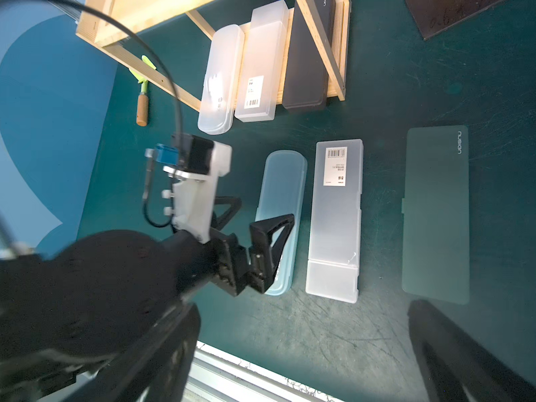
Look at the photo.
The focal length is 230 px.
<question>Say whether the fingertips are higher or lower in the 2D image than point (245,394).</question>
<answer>The fingertips are higher in the 2D image.</answer>
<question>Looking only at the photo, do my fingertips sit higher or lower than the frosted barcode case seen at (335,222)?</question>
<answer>In the photo, the fingertips appear lower than the frosted barcode case seen at (335,222).</answer>
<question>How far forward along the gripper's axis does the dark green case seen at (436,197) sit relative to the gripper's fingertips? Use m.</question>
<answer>The gripper's remaining advance to be level with the dark green case seen at (436,197) is 0.188 m.</answer>
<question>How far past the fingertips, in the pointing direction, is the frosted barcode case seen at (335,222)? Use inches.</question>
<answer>Looking down the gripper's axis, the fingertips are behind the frosted barcode case seen at (335,222) by 8.2 in.</answer>
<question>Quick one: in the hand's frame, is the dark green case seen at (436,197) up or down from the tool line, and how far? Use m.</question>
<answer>The gripper's vertical error to the dark green case seen at (436,197), expressed in its own frame, is 0.046 m down.</answer>
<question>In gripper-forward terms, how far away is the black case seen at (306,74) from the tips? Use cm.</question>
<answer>The axial distance from the jaws to the black case seen at (306,74) is 34.2 cm.</answer>
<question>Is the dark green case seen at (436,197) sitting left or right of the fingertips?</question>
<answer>For alignment with the dark green case seen at (436,197), the direction of travel is right.</answer>
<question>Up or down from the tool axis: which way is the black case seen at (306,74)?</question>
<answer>In the gripper's frame, pointing straight at the black case seen at (306,74) requires the gripper to move up.</answer>
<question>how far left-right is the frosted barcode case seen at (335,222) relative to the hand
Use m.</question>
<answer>Taken left-right from the claw, the frosted barcode case seen at (335,222) is located 0.052 m to the right.</answer>
